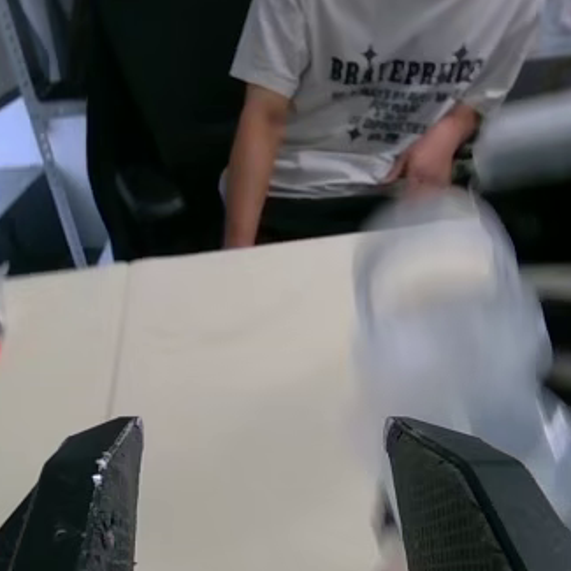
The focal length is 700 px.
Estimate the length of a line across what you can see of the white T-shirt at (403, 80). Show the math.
True span ≈ 43.1 cm
Edge pixels: (246, 80), (513, 80)
Span in pixels = 513 - 246 = 267 px
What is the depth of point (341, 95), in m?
1.067
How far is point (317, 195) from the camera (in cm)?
113.2
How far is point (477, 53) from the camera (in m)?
1.032
